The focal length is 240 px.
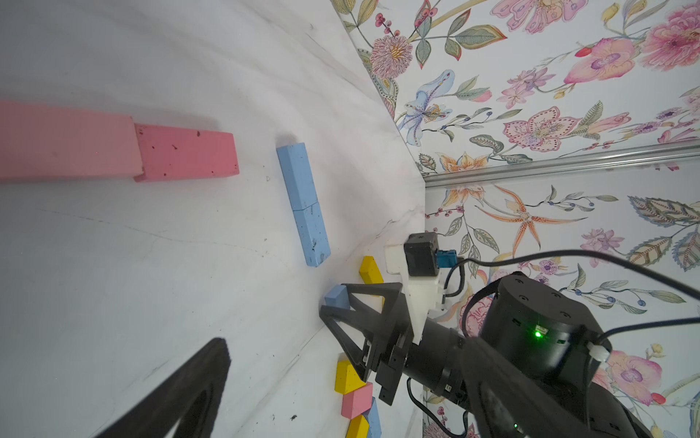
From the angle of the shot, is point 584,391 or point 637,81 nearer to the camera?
point 584,391

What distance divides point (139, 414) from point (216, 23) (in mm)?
233

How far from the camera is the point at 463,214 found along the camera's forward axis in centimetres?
79.7

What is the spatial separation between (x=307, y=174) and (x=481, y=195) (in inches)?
28.14

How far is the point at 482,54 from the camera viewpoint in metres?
0.46

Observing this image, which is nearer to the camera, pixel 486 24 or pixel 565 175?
pixel 486 24

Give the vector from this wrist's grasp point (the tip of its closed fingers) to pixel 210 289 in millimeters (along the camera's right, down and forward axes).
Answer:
(-97, 0, 80)

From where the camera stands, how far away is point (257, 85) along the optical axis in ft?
0.73

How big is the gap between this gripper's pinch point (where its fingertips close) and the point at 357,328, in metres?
0.16

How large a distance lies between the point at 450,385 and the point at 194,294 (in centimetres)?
21.8

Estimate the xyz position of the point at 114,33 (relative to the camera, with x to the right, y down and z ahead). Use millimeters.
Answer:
(-130, -95, 137)

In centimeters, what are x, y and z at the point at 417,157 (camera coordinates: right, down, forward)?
(22.7, -16.7, 78.6)

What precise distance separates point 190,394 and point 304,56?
308 mm

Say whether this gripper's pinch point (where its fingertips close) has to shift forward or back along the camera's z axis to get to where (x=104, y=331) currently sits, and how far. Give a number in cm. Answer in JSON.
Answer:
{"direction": "forward", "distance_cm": 3.1}

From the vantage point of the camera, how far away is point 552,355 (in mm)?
171

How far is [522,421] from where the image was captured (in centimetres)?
6.6

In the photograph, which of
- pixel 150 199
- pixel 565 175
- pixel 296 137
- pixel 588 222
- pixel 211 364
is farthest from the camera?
pixel 565 175

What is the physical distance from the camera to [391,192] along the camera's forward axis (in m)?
0.52

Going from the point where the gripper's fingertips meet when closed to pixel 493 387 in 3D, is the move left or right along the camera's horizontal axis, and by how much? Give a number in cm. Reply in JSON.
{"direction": "right", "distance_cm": 4.7}

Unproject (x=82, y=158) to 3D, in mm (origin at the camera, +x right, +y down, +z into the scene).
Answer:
(-122, -24, 112)

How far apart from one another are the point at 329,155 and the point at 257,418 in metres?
0.26

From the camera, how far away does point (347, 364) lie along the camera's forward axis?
301 mm

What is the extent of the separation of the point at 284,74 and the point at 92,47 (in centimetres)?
15.4

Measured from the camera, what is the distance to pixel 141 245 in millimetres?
142

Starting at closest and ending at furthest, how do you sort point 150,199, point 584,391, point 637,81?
point 150,199, point 584,391, point 637,81

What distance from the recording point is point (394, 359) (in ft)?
0.70

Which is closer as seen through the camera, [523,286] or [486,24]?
[523,286]
